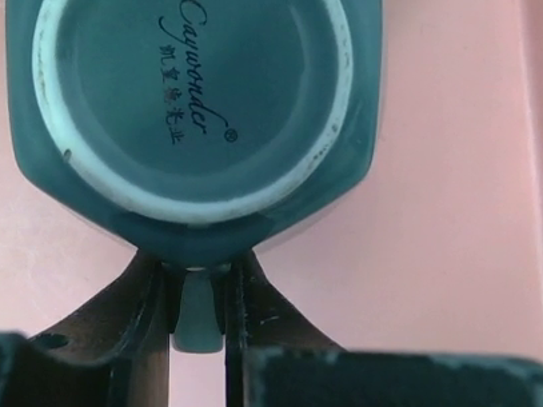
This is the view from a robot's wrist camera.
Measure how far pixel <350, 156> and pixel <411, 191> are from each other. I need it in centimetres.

12 centimetres

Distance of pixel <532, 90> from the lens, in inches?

8 inches

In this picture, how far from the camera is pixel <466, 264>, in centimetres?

22 centimetres

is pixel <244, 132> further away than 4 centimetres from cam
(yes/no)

yes

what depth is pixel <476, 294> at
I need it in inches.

9 inches

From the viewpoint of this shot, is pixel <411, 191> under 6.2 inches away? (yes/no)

no

